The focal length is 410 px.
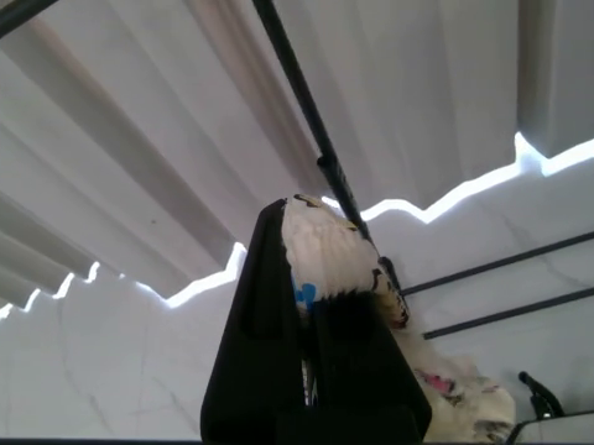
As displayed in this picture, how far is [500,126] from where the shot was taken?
1.17 metres

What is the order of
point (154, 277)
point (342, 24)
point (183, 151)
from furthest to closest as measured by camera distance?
1. point (154, 277)
2. point (183, 151)
3. point (342, 24)

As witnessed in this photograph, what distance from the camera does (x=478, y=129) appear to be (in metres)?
1.16

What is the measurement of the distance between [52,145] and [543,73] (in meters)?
1.23

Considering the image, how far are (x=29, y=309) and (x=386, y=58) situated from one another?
5.903ft

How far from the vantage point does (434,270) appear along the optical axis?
124.5 centimetres

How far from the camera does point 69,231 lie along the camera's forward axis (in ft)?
3.82

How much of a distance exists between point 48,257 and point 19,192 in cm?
58.7

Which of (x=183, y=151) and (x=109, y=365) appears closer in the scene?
(x=183, y=151)

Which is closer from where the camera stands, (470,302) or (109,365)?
(470,302)

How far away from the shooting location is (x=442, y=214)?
132.0cm

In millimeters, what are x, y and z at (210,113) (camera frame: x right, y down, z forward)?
(-218, -275, 995)

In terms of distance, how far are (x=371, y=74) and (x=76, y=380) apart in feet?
4.85

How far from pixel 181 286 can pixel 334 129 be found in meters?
0.82

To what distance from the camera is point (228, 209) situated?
1266 millimetres

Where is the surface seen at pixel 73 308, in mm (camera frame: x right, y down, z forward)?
(-965, 373, 1639)

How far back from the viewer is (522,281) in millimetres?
1151

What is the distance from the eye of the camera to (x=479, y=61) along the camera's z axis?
38.85 inches

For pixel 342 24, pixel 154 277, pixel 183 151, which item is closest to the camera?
pixel 342 24

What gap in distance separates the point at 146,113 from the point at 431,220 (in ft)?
2.99

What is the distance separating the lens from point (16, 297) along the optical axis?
5.422ft

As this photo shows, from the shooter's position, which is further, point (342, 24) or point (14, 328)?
point (14, 328)

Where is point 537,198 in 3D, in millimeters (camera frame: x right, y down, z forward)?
(697, -70, 1245)
